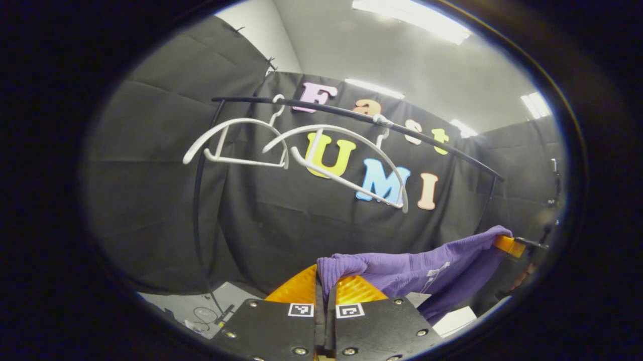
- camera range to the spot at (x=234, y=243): 941 mm
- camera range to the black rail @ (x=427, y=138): 309 mm
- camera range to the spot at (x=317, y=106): 327 mm
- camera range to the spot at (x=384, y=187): 1063 mm
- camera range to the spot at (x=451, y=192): 1029 mm
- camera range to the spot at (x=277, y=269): 945 mm
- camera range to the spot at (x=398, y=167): 1077 mm
